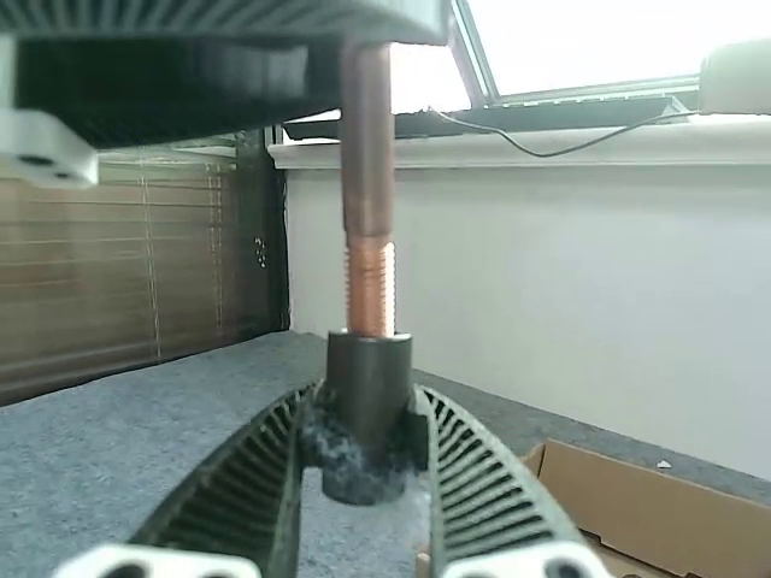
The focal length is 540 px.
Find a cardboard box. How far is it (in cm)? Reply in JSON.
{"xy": [654, 524], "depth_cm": 32.1}
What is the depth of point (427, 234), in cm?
63.0
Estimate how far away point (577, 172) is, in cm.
49.4
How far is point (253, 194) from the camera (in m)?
0.800
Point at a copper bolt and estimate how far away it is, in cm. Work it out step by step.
Pixel: (368, 121)
Opposite edges: (342, 191), (393, 191)
Span in pixels = 393 - 342 = 51 px
Real span: about 1.0 cm
Depth = focal length * real span / span in pixels = 540 * 1.0 / 51 = 10.6 cm
